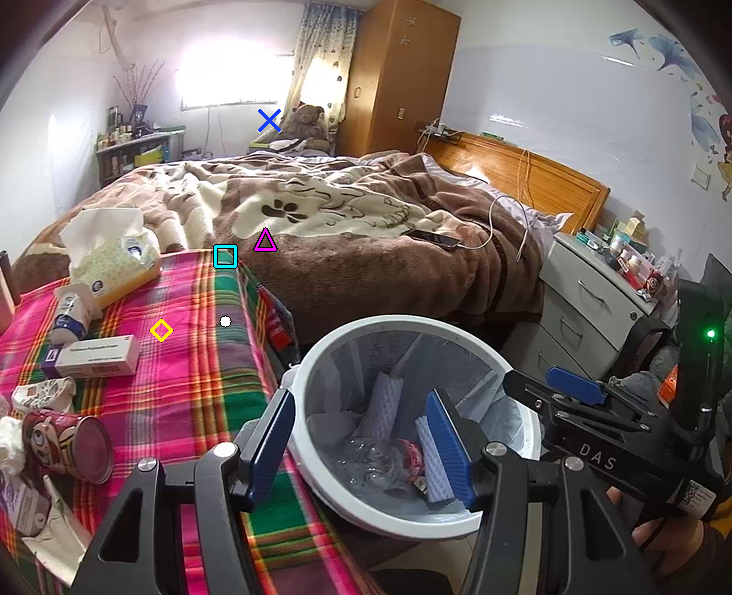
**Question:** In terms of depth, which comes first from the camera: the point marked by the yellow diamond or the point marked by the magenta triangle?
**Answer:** point marked by the yellow diamond

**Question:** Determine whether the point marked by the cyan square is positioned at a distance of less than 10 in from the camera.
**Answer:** No

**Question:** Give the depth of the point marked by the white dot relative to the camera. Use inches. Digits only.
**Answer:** 11

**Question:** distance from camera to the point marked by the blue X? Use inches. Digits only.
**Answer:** 76

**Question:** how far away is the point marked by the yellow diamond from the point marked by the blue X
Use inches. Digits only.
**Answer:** 101

